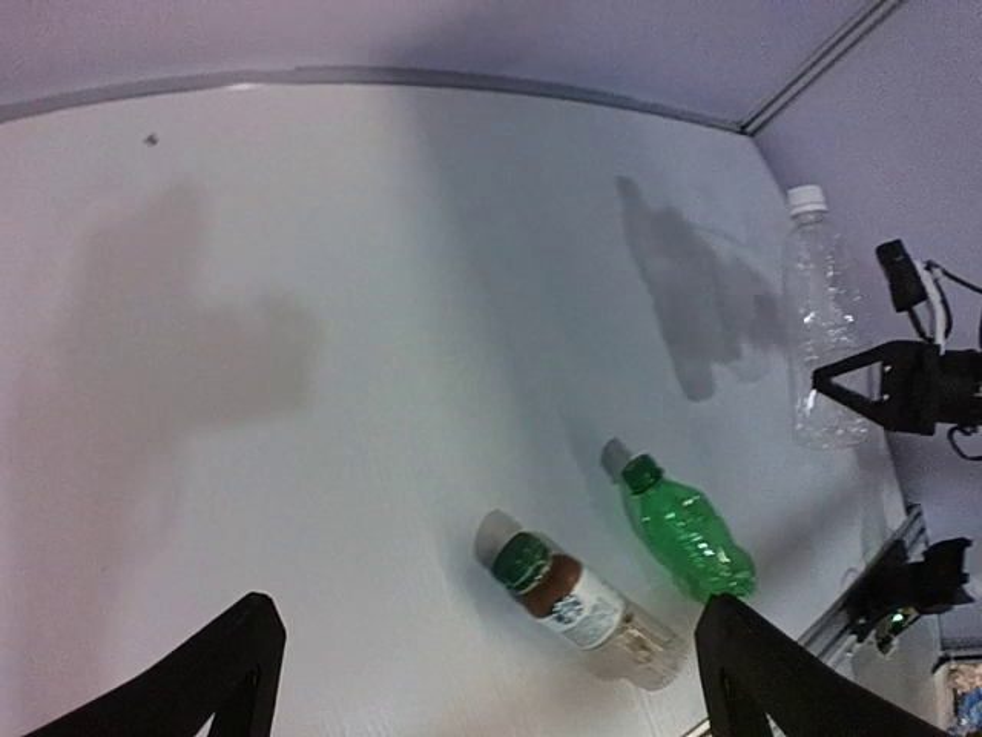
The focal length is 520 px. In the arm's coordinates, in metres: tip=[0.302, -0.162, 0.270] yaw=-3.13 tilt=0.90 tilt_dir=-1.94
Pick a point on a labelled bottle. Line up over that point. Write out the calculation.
Labelled bottle: pixel (560, 591)
Going straight down, the gripper lands at: (316, 573)
Error right in the picture ≈ 0.154 m
Error up in the picture ≈ -0.009 m
Picture right, in the arm's axes = (cos(yaw), sin(yaw)) = (cos(-3.13), sin(-3.13)) = (-1.000, -0.012)
Picture up, in the arm's axes = (-sin(yaw), cos(yaw)) = (0.012, -1.000)
Move = error right * picture right + error up * picture up = 0.154 * (-1.000, -0.012) + (-0.009) * (0.012, -1.000) = (-0.154, 0.007) m
New position = tip + move = (0.302, -0.162) + (-0.154, 0.007) = (0.148, -0.155) m
Distance to move = sqrt((-0.154)^2 + 0.007^2) = 0.154 m
Lined up before the move (within 0.02 m)? 0.154 >= 0.02, so no
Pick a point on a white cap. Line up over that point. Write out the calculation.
White cap: pixel (806, 198)
Going straight down, the gripper lands at: (316, 573)
Error right in the picture ≈ 0.300 m
Error up in the picture ≈ 0.266 m
Picture right, in the arm's axes = (cos(yaw), sin(yaw)) = (cos(-3.13), sin(-3.13)) = (-1.000, -0.012)
Picture up, in the arm's axes = (-sin(yaw), cos(yaw)) = (0.012, -1.000)
Move = error right * picture right + error up * picture up = 0.300 * (-1.000, -0.012) + 0.266 * (0.012, -1.000) = (-0.297, -0.270) m
New position = tip + move = (0.302, -0.162) + (-0.297, -0.270) = (0.005, -0.432) m
Distance to move = sqrt((-0.297)^2 + (-0.270)^2) = 0.401 m
Lined up before the move (within 0.02 m)? 0.401 >= 0.02, so no
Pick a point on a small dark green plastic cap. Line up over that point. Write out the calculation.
Small dark green plastic cap: pixel (523, 561)
Going straight down, the gripper lands at: (316, 573)
Error right in the picture ≈ 0.131 m
Error up in the picture ≈ 0.013 m
Picture right, in the arm's axes = (cos(yaw), sin(yaw)) = (cos(-3.13), sin(-3.13)) = (-1.000, -0.012)
Picture up, in the arm's axes = (-sin(yaw), cos(yaw)) = (0.012, -1.000)
Move = error right * picture right + error up * picture up = 0.131 * (-1.000, -0.012) + 0.013 * (0.012, -1.000) = (-0.131, -0.015) m
New position = tip + move = (0.302, -0.162) + (-0.131, -0.015) = (0.171, -0.177) m
Distance to move = sqrt((-0.131)^2 + (-0.015)^2) = 0.132 m
Lined up before the move (within 0.02 m)? 0.132 >= 0.02, so no
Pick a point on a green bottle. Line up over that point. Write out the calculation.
Green bottle: pixel (672, 518)
Going straight down, the gripper lands at: (316, 573)
Error right in the picture ≈ 0.267 m
Error up in the picture ≈ 0.043 m
Picture right, in the arm's axes = (cos(yaw), sin(yaw)) = (cos(-3.13), sin(-3.13)) = (-1.000, -0.012)
Picture up, in the arm's axes = (-sin(yaw), cos(yaw)) = (0.012, -1.000)
Move = error right * picture right + error up * picture up = 0.267 * (-1.000, -0.012) + 0.043 * (0.012, -1.000) = (-0.266, -0.046) m
New position = tip + move = (0.302, -0.162) + (-0.266, -0.046) = (0.036, -0.208) m
Distance to move = sqrt((-0.266)^2 + (-0.046)^2) = 0.270 m
Lined up before the move (within 0.02 m)? 0.270 >= 0.02, so no
